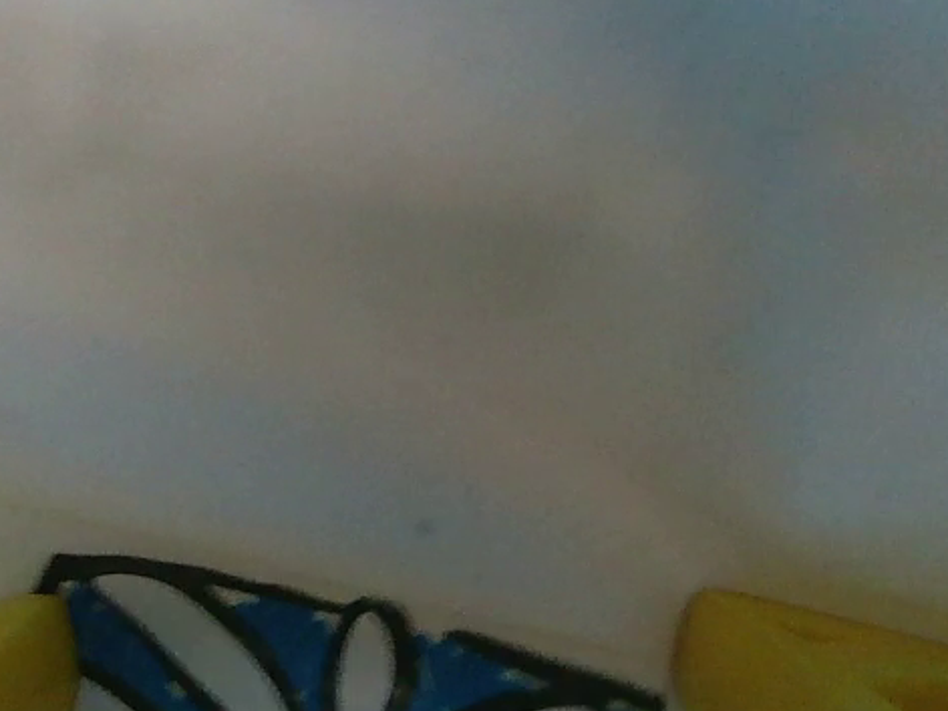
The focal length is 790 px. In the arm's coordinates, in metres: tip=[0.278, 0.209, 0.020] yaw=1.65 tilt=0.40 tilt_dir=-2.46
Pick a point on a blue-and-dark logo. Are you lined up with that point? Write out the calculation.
Blue-and-dark logo: pixel (345, 707)
Spot straight below the gripper: (385, 621)
Error right in the image ≈ -0.005 m
Error up in the image ≈ -0.011 m
Image right, in the arm's axes = (cos(yaw), sin(yaw)) = (cos(1.65), sin(1.65)) = (-0.079, 0.997)
Image up, in the arm's axes = (-sin(yaw), cos(yaw)) = (-0.997, -0.079)
Move = error right · image right + error up · image up = -0.005 · (-0.079, 0.997) + (-0.011) · (-0.997, -0.079) = (0.011, -0.004) m
Target = tip + move = (0.278, 0.209) + (0.011, -0.004) = (0.289, 0.205) m
Length of the move = √(0.011² + (-0.004)²) = 0.012 m
Lined up (within 0.02 m)? 0.012 < 0.02, so yes
